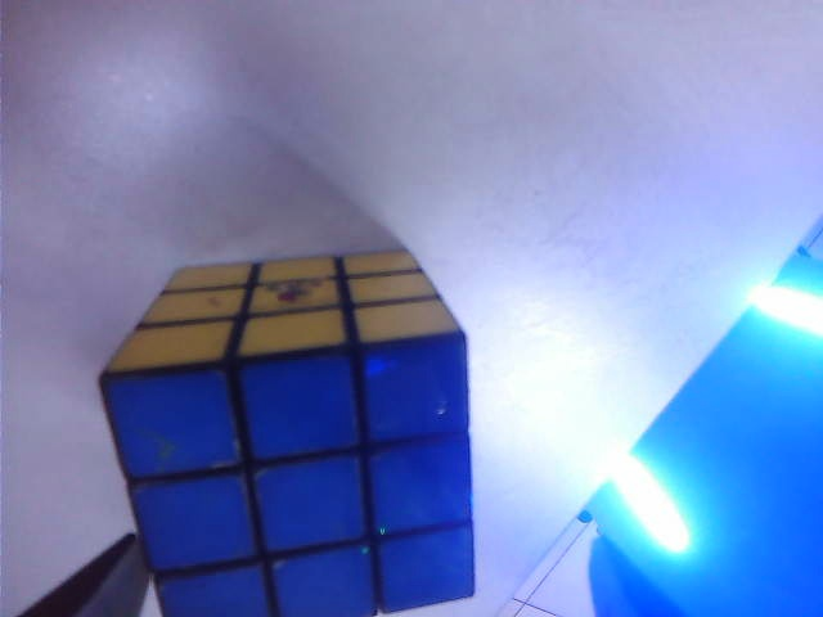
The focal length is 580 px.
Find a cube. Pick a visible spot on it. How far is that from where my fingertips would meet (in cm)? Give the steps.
Where the fingertips would meet: at (365, 543), depth: about 9.5 cm
Cube: at (287, 397), depth: about 9.5 cm
Ahead = object depth - fingertip depth = 9.5 - 9.5 = 0.0 cm
Right of the fingertips: about -1.3 cm
Down from the fingertips: about -2.4 cm
Distance = sqrt(ahead^2 + right^2 + down^2) = sqrt(0.0^2 + (-1.3)^2 + (-2.4)^2) = 2.7 cm
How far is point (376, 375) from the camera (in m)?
0.097
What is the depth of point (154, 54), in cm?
12.4
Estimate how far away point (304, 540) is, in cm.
10.5
